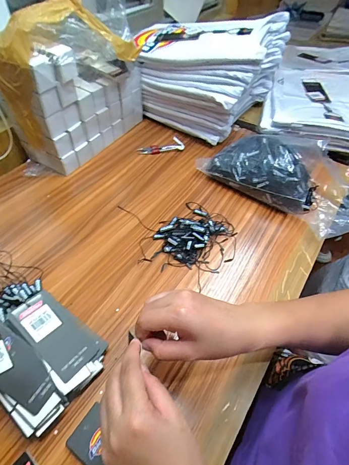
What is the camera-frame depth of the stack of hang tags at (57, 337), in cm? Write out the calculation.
Edges: (20, 305), (94, 377)
Real size across the view ≈ 13.0 cm
Size in pixels = √((94 − 20)² + (377 − 305)²) = 103 px
Focal length ≈ 280 px
Depth = focal length × real size ÷ size in pixels = 280 × 13.0 ÷ 103 = 35.3 cm
